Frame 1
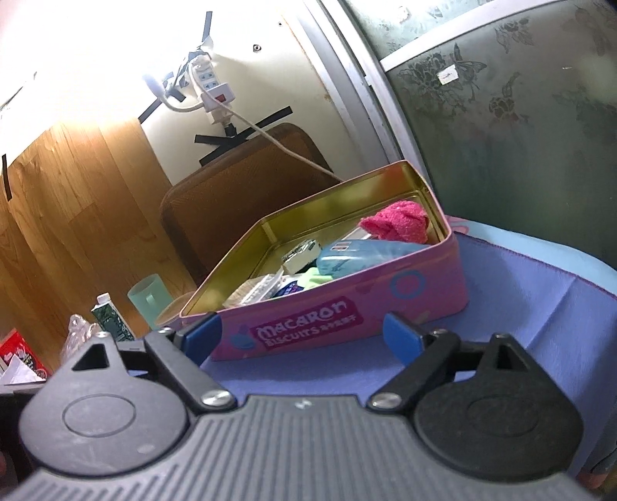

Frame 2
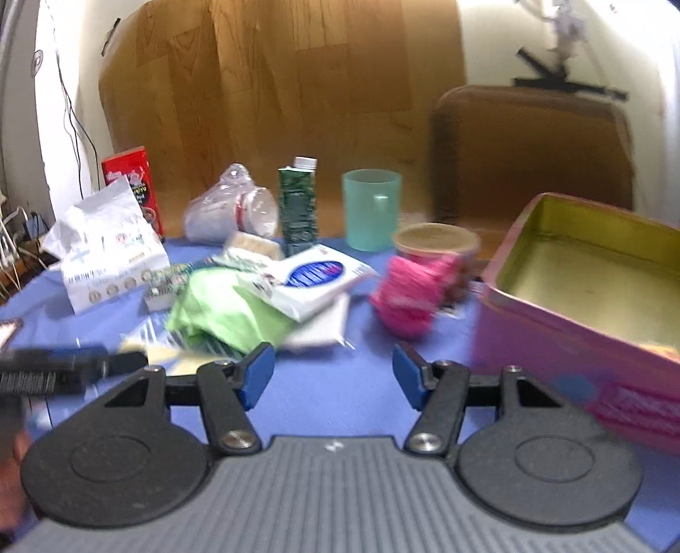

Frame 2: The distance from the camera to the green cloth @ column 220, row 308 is 9.7 in.
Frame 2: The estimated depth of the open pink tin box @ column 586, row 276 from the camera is 10.9 in.
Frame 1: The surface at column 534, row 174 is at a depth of 10.4 in.
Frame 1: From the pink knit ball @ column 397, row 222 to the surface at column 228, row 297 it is 10.0 in.
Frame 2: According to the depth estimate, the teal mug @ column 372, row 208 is 15.3 in from the camera.
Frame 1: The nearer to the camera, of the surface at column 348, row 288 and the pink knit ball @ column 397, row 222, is the surface at column 348, row 288.
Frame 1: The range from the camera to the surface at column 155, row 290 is 19.1 in.
